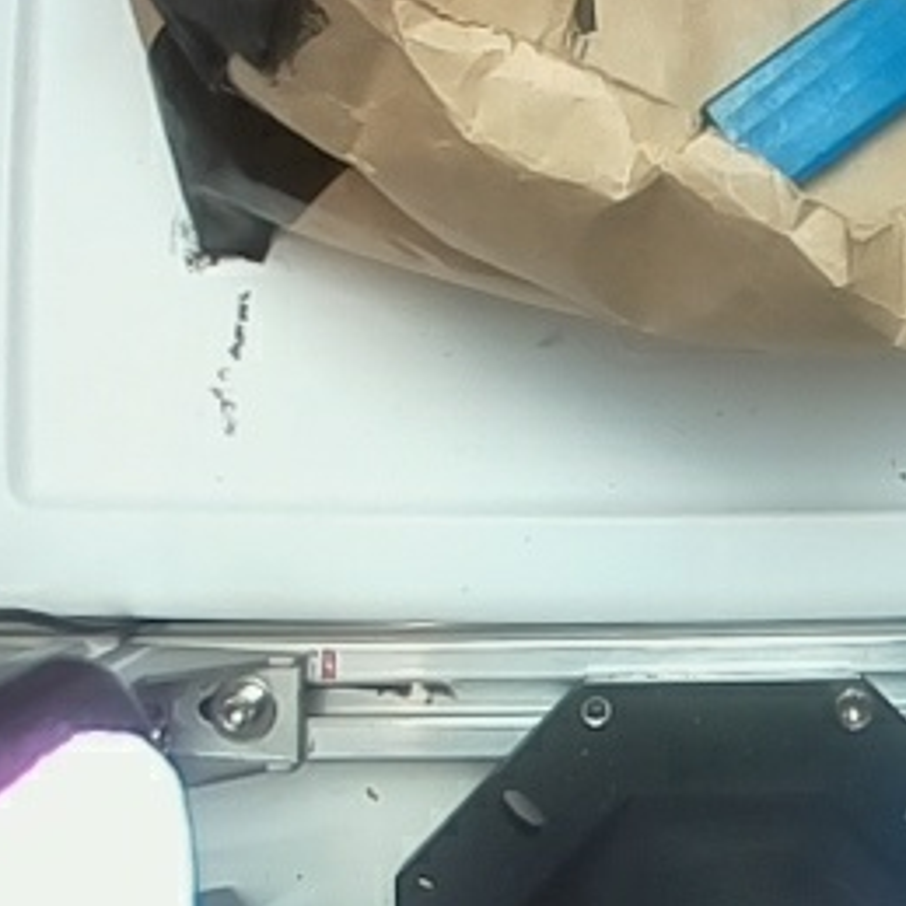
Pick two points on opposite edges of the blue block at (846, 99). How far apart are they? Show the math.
Actual span ~ 3.0 cm
Opposite edges: (801, 37), (873, 136)
Apparent span = sqrt((873 - 801)**2 + (136 - 37)**2) = 122 px
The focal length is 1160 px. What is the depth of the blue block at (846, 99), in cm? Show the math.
Depth = focal length * actual span / apparent span = 1160 * 3.0 / 122 = 28.5 cm
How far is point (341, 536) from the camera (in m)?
0.28
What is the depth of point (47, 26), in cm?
29.6
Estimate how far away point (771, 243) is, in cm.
18.7
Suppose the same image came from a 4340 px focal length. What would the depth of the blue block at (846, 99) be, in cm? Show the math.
Depth = focal length * actual span / apparent span = 4340 * 3.0 / 122 = 106.7 cm
